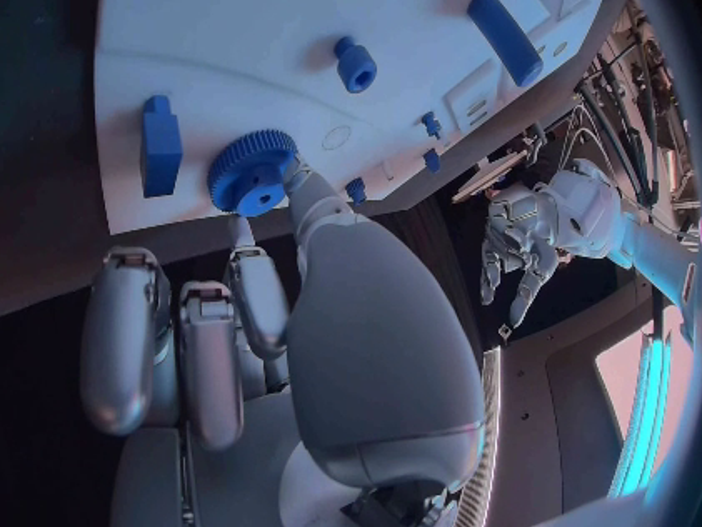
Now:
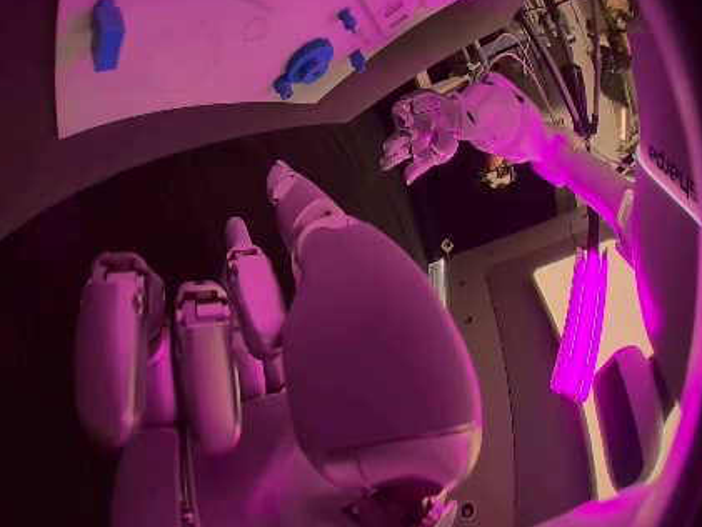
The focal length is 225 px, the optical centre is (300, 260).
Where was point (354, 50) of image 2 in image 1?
[429, 150]
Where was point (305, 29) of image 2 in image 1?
[387, 134]
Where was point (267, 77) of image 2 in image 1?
[341, 182]
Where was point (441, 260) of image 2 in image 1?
[497, 348]
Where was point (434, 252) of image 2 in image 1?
[490, 339]
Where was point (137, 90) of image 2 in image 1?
[200, 197]
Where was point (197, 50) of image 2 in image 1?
hidden
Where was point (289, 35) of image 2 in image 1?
[370, 142]
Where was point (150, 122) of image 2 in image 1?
[214, 221]
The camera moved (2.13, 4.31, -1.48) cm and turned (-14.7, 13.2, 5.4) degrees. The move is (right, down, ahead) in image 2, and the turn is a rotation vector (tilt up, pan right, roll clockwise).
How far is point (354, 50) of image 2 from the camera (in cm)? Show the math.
Match in image 1: (429, 150)
Lens distortion: too large to triangulate
Depth by eye ~ 26.1 cm
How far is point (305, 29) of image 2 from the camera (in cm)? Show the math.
Match in image 1: (387, 134)
Lens distortion: too large to triangulate
Depth by eye ~ 17.5 cm
